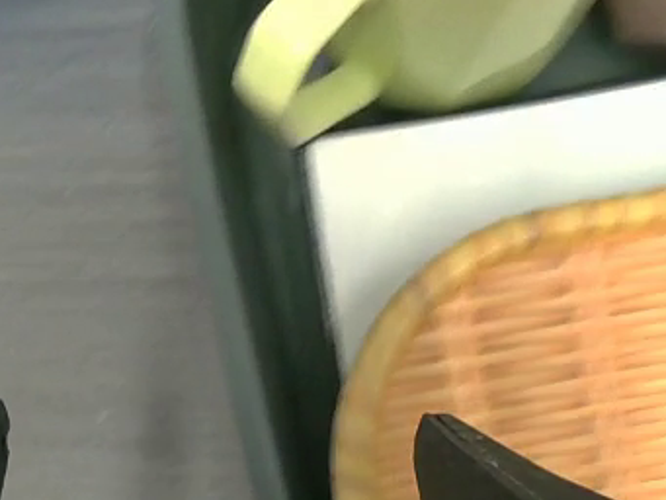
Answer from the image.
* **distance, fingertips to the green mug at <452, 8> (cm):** 11.0
